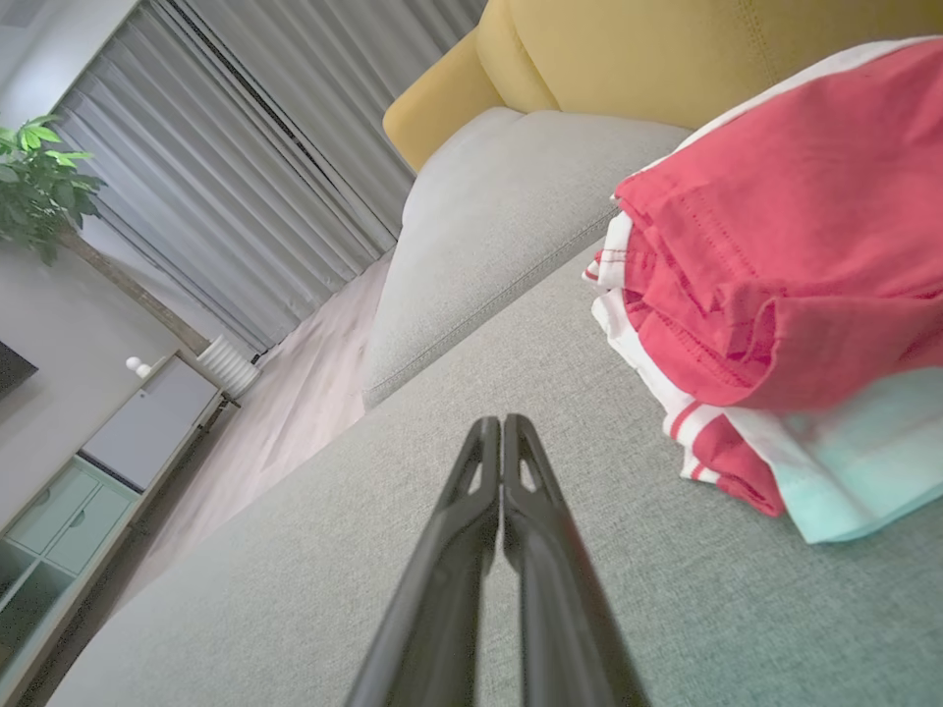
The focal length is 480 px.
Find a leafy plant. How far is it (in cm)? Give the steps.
Location: (27, 192)
Endpoints: (7, 243), (30, 121)
Size in pixels = √((30 - 7)² + (243 - 121)²) = 124 px
True size ≈ 68.1 cm
Distance from the camera = focal length × true size / size in pixels = 480 × 68.1 / 124 = 263.6 cm
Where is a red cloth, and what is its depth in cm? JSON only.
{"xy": [877, 234], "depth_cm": 13.6}
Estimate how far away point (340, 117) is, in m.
3.18
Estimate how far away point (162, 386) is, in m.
2.57
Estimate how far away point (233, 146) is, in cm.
320.7
